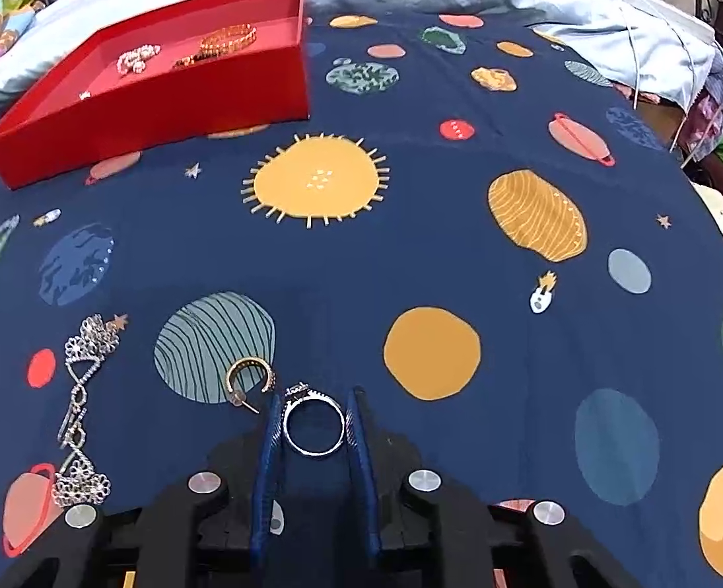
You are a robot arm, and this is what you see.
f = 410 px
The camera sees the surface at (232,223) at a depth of 180 mm.
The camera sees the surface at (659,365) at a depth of 133 mm.
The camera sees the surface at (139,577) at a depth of 47 mm.
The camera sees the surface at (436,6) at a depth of 373 mm.
